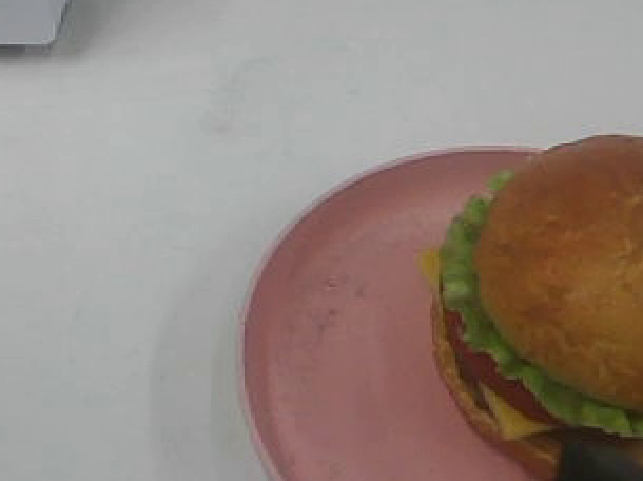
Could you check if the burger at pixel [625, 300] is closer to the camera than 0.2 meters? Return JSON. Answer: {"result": false}
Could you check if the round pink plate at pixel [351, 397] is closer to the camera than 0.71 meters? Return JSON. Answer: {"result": true}
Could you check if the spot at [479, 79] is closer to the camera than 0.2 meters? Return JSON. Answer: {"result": false}
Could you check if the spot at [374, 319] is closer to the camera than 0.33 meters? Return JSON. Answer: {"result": false}
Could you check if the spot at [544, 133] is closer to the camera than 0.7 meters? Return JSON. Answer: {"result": true}
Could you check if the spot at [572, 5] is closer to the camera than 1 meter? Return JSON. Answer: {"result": true}
